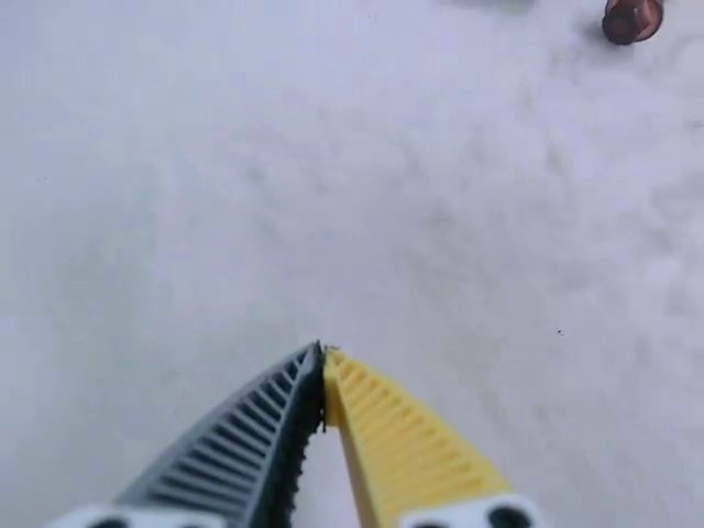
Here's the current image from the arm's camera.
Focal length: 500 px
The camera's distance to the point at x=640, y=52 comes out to seven inches.
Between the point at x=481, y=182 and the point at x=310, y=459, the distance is four inches.
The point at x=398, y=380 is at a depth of six inches.
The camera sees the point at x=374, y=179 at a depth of seven inches.
